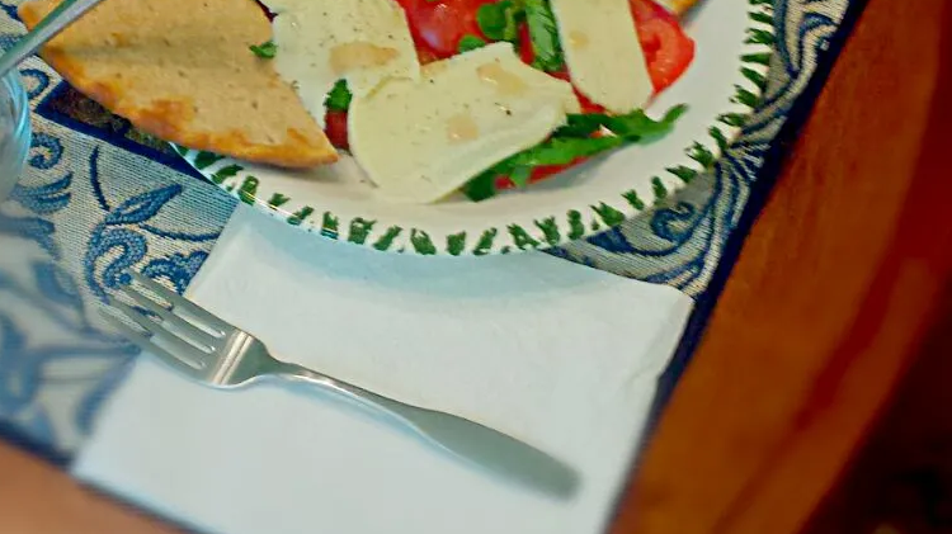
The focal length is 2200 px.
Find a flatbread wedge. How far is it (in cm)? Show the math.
Location: (187, 74)
Endpoints: (23, 1), (335, 151)
Size in pixels = √((335 - 23)² + (151 - 1)²) = 346 px
Real size ≈ 12.2 cm
Depth = focal length · real size / size in pixels = 2200 · 12.2 / 346 = 77.6 cm
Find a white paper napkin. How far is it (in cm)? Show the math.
Location: (378, 466)
Endpoints: (100, 417), (639, 439)
Size in pixels = √((639 - 100)² + (439 - 417)²) = 539 px
Real size ≈ 17.2 cm
Depth = focal length · real size / size in pixels = 2200 · 17.2 / 539 = 70.2 cm
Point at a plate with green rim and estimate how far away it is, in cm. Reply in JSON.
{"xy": [543, 201], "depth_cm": 74.2}
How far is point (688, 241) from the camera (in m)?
0.75
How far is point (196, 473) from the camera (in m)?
0.69
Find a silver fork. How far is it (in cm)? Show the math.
Location: (254, 363)
Endpoints: (107, 303), (575, 485)
Size in pixels = √((575 - 107)² + (485 - 303)²) = 502 px
Real size ≈ 16.4 cm
Depth = focal length · real size / size in pixels = 2200 · 16.4 / 502 = 71.9 cm
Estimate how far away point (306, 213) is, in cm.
73.2
